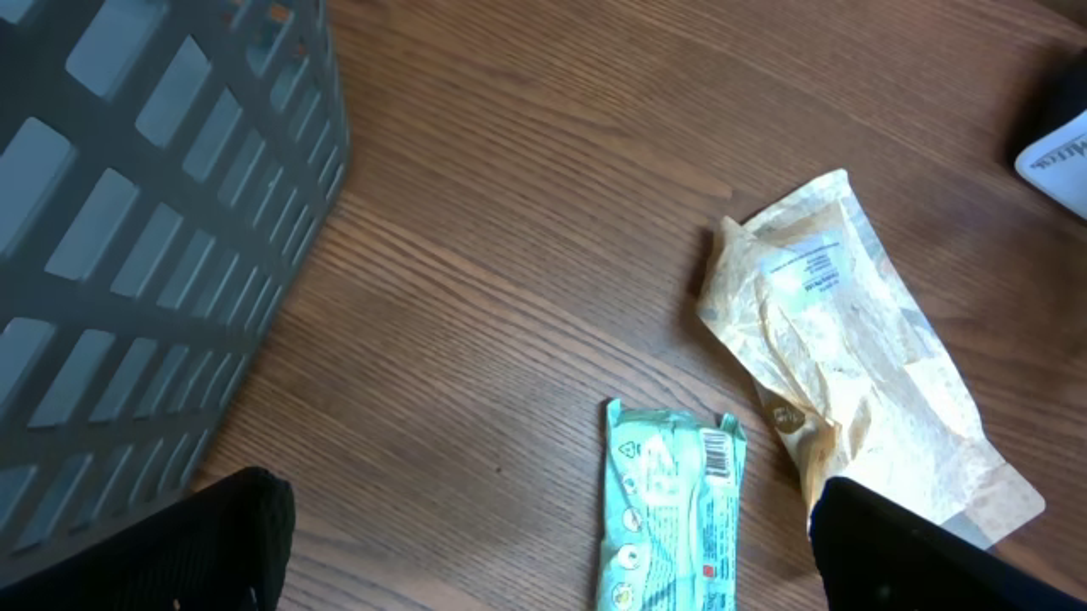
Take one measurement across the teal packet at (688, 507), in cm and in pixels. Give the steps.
Real size ≈ 7.0 cm
Endpoints: (605, 504), (738, 510)
Apparent size = √((738 − 605)² + (510 − 504)²) = 133 px
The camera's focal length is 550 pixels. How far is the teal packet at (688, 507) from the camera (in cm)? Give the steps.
Depth = focal length × real size / apparent size = 550 × 7.0 / 133 = 28.9 cm
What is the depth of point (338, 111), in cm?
25.0
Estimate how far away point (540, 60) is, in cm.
35.6
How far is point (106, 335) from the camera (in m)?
0.148
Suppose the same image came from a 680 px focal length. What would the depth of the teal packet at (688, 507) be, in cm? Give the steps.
Depth = focal length × real size / apparent size = 680 × 7.0 / 133 = 35.8 cm
